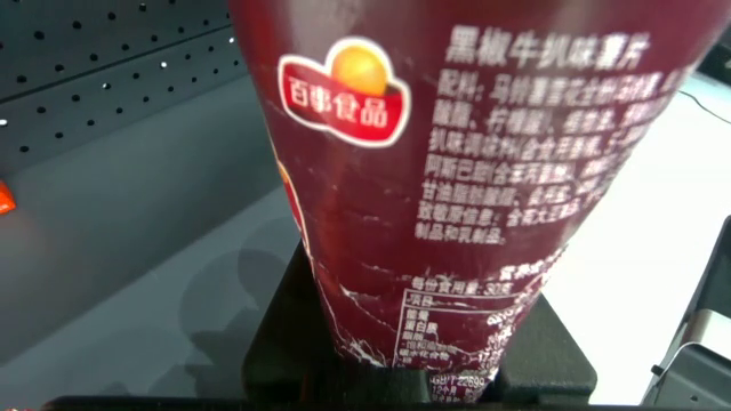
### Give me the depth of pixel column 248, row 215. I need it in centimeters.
28.4 cm or so.

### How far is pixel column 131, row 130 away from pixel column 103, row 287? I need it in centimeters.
Estimated: 14.9 cm.

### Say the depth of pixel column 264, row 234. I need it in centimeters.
About 27.6 cm.

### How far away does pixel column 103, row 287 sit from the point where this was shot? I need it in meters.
The camera is 0.229 m from pixel column 103, row 287.

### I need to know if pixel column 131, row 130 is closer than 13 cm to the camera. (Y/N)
N

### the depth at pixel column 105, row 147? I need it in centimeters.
30.0 cm from the camera.

